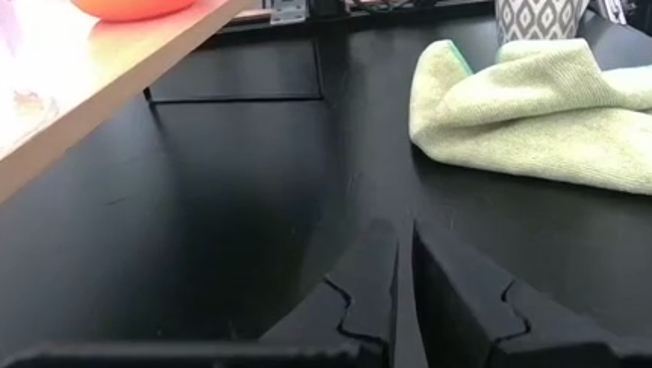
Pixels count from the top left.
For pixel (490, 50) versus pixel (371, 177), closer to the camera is pixel (371, 177).
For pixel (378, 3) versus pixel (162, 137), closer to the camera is pixel (162, 137).
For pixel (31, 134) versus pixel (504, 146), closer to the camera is pixel (31, 134).
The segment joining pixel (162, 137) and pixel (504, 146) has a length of 0.318m.
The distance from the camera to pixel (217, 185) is 0.400m.
